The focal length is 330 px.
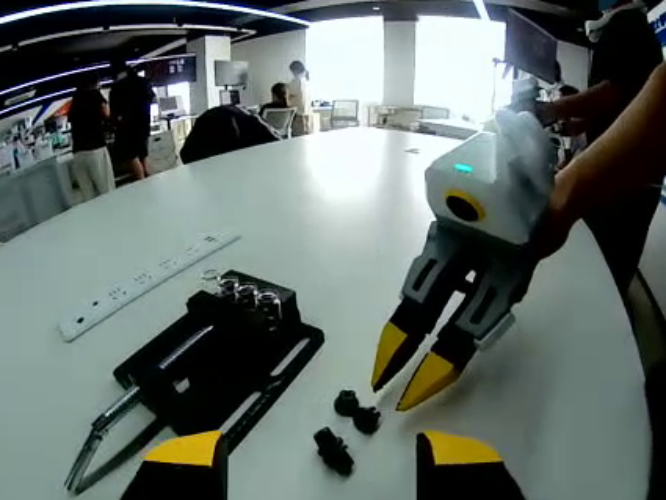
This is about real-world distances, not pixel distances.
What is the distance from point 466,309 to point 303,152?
1067mm

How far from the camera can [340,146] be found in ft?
4.324

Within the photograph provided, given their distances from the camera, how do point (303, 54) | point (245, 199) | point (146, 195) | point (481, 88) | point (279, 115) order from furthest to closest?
point (303, 54)
point (481, 88)
point (279, 115)
point (146, 195)
point (245, 199)

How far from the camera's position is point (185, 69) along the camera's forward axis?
3550 mm

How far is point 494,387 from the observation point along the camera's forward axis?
0.766ft

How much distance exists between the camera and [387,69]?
565.3cm

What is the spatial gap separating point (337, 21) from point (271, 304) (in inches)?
285.65

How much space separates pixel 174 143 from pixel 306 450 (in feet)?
12.915

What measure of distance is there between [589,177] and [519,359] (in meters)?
0.175

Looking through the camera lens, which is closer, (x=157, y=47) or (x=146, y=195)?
(x=146, y=195)

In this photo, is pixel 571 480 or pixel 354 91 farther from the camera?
pixel 354 91

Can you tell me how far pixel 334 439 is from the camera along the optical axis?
0.612ft

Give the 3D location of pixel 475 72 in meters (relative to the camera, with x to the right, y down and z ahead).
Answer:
(2.458, -3.199, 4.849)

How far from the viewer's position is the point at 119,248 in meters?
0.471

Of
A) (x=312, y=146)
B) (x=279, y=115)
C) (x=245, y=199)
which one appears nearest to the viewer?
(x=245, y=199)

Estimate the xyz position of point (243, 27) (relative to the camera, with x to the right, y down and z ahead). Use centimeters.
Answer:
(-201.5, -515.8, 612.8)

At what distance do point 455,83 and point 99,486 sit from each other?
6376mm

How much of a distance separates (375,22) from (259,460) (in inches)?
275.38

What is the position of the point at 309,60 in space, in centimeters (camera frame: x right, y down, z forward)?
(-50.8, -410.8, 628.2)

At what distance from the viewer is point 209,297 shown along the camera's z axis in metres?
0.276

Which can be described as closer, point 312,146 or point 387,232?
point 387,232

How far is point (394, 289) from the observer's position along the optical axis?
368mm

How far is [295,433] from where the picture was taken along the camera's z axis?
20.3cm
